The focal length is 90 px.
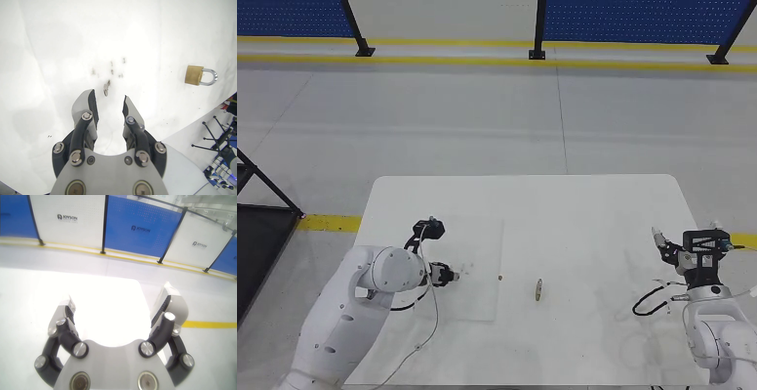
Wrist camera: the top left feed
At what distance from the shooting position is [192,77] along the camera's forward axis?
204 millimetres

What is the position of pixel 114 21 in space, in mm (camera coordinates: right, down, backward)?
(4, -115, -127)

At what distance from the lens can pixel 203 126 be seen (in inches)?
73.73

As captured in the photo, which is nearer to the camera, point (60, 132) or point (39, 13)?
point (39, 13)

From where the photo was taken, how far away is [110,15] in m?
0.123

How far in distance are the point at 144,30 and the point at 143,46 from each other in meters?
0.026

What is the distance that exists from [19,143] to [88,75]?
17.3 centimetres

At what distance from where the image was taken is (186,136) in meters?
1.760

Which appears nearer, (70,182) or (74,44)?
(70,182)

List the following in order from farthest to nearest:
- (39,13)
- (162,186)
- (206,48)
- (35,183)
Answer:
(206,48), (35,183), (39,13), (162,186)

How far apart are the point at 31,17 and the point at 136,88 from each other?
0.191m

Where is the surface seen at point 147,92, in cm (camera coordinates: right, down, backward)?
(8.0, -1.4, -19.6)

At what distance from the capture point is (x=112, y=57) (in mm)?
145

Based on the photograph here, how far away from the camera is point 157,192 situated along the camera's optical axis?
43 mm

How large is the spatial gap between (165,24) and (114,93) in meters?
0.160

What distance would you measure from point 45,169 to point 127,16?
33.7 cm

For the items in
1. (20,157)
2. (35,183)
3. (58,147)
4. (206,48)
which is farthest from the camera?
(206,48)

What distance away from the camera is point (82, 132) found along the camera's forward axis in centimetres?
7.5

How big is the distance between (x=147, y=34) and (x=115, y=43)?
63 millimetres

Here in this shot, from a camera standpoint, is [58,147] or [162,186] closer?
[162,186]

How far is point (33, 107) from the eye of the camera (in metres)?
0.132

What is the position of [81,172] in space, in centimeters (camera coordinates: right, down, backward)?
(-1.8, 4.5, -5.2)

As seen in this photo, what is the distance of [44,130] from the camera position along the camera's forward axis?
149mm
